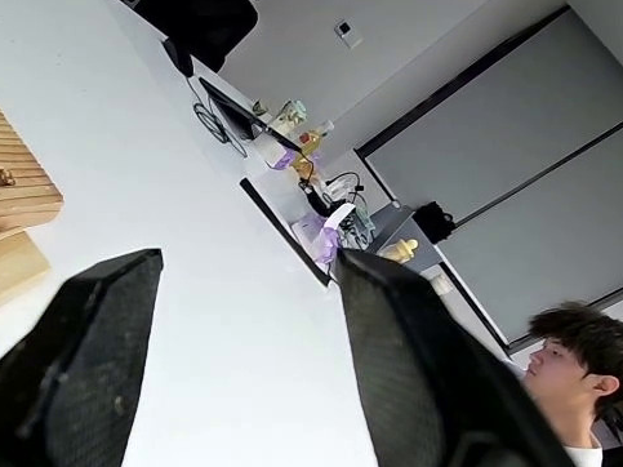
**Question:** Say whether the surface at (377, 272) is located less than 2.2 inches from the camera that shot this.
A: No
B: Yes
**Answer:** A

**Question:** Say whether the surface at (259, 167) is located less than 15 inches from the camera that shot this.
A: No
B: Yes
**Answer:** A

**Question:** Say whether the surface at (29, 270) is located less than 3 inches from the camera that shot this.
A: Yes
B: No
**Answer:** B

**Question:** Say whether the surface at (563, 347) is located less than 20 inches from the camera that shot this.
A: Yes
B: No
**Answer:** B

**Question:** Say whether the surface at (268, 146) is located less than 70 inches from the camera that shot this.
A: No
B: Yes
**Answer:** B

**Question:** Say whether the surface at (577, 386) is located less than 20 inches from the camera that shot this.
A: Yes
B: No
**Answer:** B

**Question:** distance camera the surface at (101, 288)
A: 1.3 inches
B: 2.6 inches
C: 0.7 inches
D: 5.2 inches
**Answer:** B

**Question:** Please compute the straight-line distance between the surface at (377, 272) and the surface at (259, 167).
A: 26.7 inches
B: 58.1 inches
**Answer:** A

